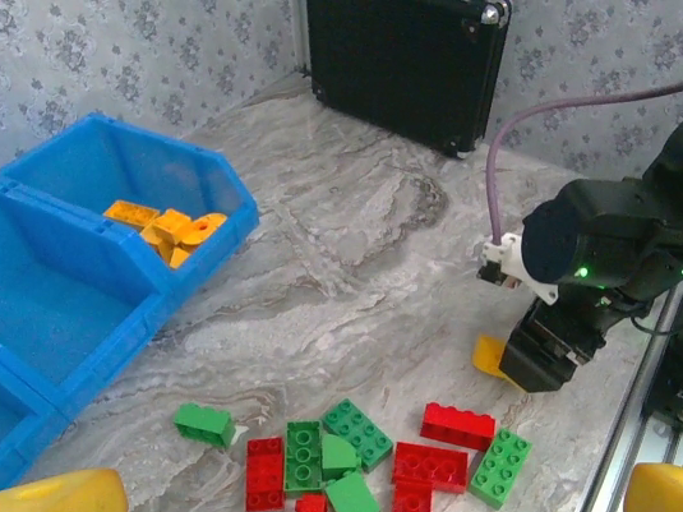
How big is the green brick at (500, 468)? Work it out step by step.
Real span ~ 6.6 cm
Edge pixels: (483, 500), (518, 436)
Span in the image = sqrt((518 - 483)**2 + (500 - 436)**2) = 73 px
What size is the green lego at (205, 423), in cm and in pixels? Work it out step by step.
Real span ~ 5.4 cm
Edge pixels: (176, 416), (233, 431)
Span in the image = sqrt((233 - 176)**2 + (431 - 416)**2) = 59 px
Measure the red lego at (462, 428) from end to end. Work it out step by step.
Real span ~ 6.5 cm
Edge pixels: (422, 418), (494, 436)
Span in the image = sqrt((494 - 422)**2 + (436 - 418)**2) = 74 px
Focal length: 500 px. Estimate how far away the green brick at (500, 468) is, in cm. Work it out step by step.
Depth = focal length * real span / span in the image = 500 * 6.6 / 73 = 45.2 cm
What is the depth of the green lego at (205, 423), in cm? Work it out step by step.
Depth = focal length * real span / span in the image = 500 * 5.4 / 59 = 45.8 cm
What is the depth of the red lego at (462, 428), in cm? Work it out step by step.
Depth = focal length * real span / span in the image = 500 * 6.5 / 74 = 43.9 cm
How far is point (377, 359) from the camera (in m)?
0.528
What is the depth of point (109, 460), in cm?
45.4
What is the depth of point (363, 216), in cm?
67.2
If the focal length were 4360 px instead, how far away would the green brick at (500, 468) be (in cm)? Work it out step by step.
Depth = focal length * real span / span in the image = 4360 * 6.6 / 73 = 394.2 cm
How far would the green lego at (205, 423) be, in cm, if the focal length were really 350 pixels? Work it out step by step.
Depth = focal length * real span / span in the image = 350 * 5.4 / 59 = 32.0 cm
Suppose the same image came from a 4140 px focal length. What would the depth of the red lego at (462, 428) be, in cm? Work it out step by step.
Depth = focal length * real span / span in the image = 4140 * 6.5 / 74 = 363.6 cm
